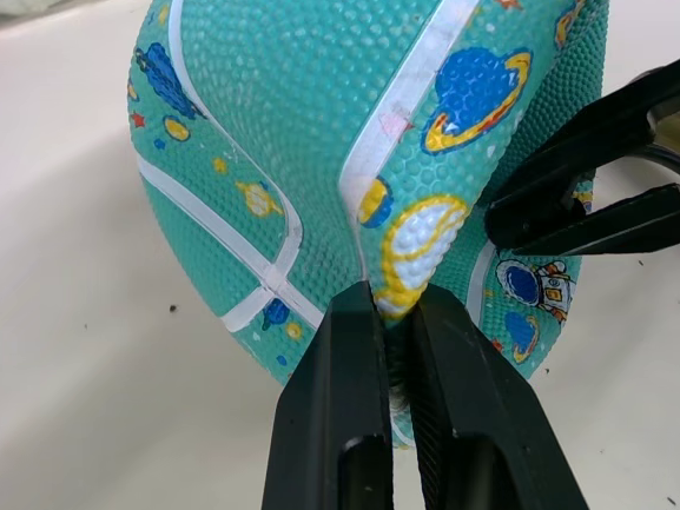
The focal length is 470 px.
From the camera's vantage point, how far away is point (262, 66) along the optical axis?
0.086m

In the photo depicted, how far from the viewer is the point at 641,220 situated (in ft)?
0.424

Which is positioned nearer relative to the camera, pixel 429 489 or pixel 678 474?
pixel 429 489

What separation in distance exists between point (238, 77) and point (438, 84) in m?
0.041

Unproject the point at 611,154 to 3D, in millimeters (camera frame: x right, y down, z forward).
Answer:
(79, -29, 133)

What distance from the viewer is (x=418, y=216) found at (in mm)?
73

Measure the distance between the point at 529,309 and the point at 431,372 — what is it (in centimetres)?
10.2

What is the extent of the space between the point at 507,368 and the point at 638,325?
17.2 cm

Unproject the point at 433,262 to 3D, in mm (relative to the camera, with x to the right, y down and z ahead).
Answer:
(15, 1, 76)

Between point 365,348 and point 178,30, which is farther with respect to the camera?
point 178,30

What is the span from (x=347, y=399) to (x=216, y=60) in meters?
0.072

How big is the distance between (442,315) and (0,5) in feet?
1.268

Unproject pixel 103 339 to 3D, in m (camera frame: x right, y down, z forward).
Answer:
(-0.103, 0.037, 0.203)

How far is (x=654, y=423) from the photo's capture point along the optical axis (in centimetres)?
18.2

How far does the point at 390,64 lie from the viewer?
0.242ft

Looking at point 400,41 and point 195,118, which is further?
point 195,118

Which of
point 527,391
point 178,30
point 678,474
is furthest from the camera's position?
point 678,474

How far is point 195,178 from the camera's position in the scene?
0.129m

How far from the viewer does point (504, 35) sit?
7.3 cm

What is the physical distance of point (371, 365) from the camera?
66 millimetres

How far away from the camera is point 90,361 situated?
0.199 meters

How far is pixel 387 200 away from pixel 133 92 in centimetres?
9.3

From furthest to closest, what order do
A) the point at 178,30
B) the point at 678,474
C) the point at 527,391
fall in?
1. the point at 678,474
2. the point at 178,30
3. the point at 527,391
